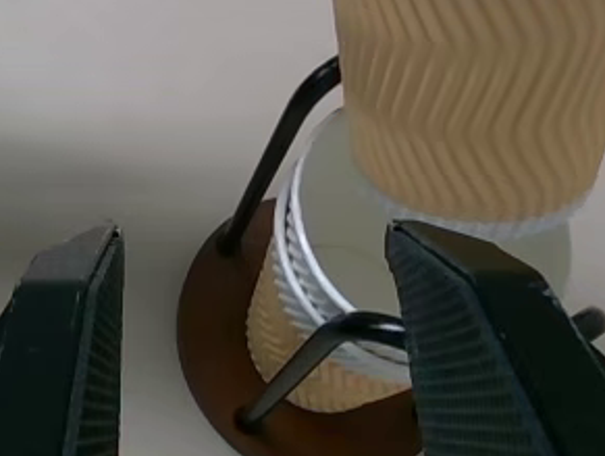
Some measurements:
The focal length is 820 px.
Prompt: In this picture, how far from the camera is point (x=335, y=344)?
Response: 204 millimetres

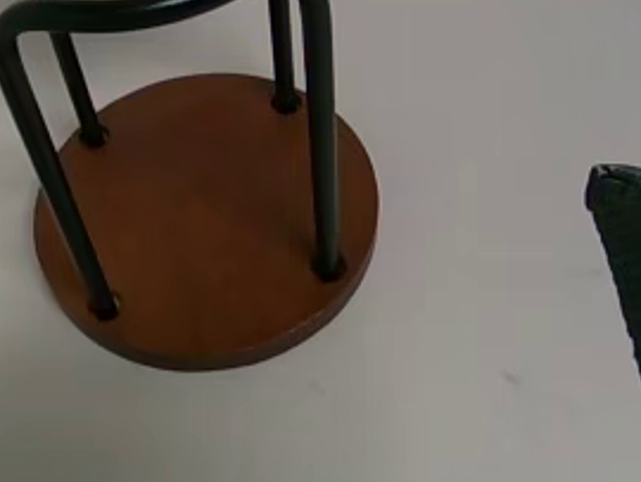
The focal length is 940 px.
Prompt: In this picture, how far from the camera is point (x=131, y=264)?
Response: 261 millimetres

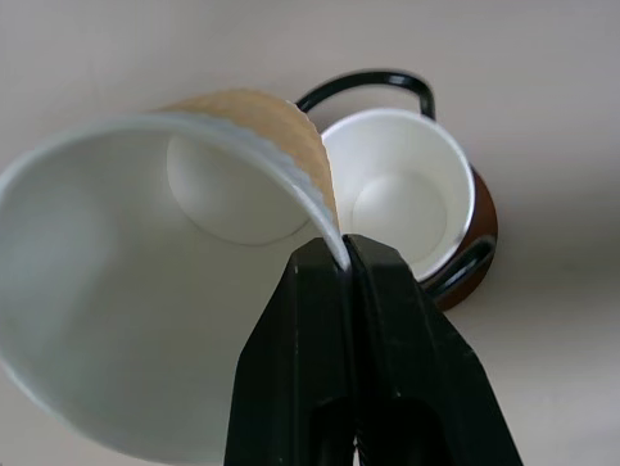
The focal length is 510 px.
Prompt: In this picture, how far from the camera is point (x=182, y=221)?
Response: 166 millimetres

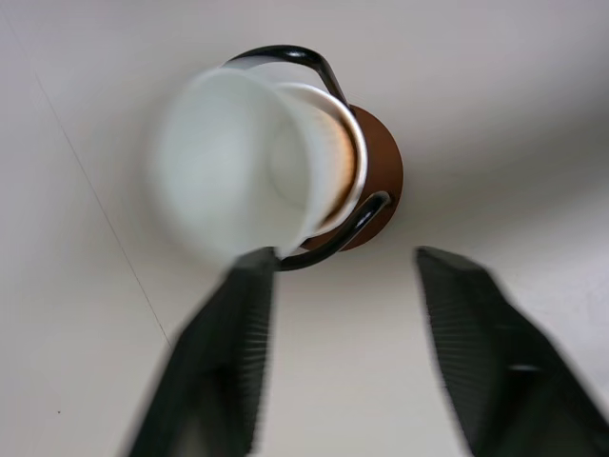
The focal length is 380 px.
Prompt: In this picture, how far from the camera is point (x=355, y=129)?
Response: 187 millimetres

